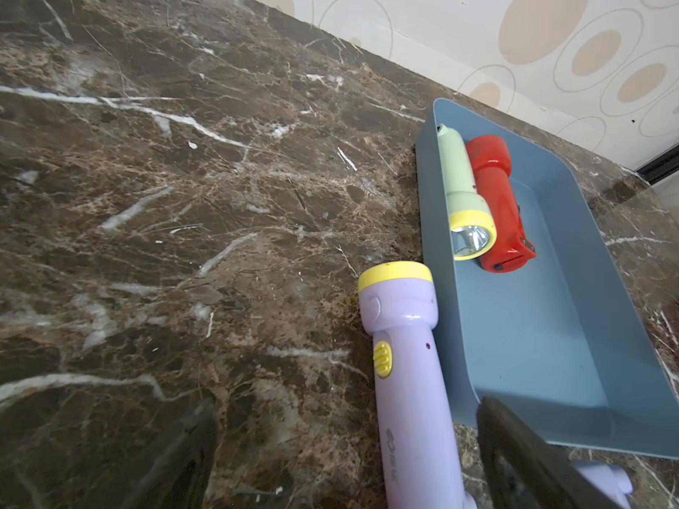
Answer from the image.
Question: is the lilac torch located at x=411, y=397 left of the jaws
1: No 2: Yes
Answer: 1

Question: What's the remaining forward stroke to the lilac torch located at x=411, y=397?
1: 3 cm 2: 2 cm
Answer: 1

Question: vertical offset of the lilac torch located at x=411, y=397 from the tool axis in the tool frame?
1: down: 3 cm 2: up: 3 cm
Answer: 1

